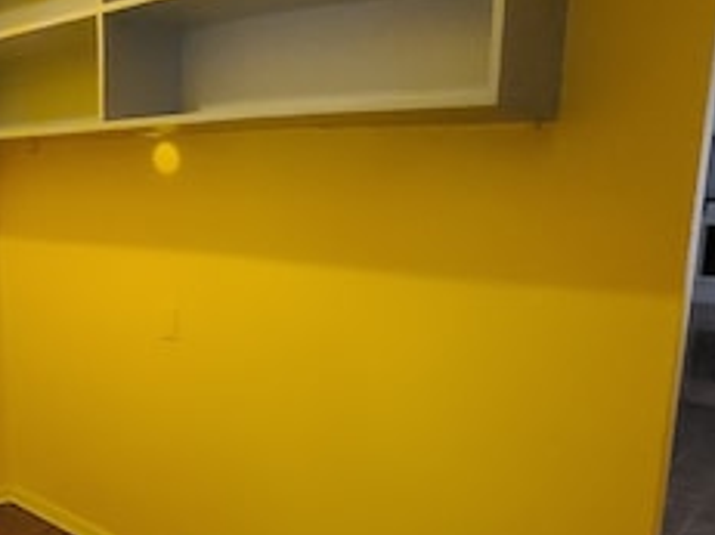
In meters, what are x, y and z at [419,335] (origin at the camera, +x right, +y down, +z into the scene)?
(0.14, 0.18, 1.94)

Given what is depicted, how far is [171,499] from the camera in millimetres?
2491

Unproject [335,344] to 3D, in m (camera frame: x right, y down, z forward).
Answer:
(-0.07, 0.22, 2.08)

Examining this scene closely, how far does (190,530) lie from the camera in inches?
95.9

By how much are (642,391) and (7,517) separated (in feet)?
8.12

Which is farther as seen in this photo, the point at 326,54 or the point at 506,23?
the point at 326,54

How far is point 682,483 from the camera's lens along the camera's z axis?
3.61 m

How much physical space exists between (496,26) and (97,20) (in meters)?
1.14

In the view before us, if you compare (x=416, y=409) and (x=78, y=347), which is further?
(x=78, y=347)

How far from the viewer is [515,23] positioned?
1541mm

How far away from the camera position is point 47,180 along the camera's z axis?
2.81 metres

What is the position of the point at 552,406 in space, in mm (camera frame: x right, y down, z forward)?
(425, 322, 1760)

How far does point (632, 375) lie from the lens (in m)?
1.66

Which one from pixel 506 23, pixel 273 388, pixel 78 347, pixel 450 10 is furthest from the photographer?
pixel 78 347

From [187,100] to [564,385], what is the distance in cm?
133

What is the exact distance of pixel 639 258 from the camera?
1648mm

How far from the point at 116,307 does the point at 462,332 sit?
4.30 ft

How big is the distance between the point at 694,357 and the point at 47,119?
218 inches

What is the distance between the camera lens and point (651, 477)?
1.63 metres

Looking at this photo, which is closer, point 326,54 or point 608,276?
point 608,276

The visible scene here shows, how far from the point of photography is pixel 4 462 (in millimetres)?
3081

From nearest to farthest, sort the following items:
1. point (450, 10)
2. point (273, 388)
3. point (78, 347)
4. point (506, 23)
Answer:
point (506, 23) → point (450, 10) → point (273, 388) → point (78, 347)

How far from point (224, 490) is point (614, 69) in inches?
62.3
